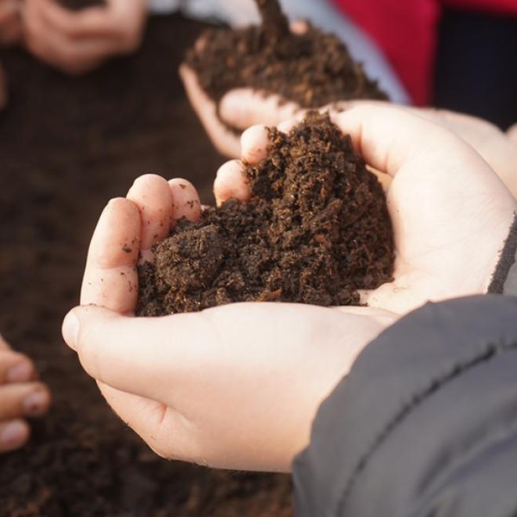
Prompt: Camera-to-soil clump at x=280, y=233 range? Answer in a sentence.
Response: The soil clump at x=280, y=233 sits about 37.7cm away.

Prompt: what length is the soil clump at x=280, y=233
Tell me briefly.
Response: Estimated 9.0cm.

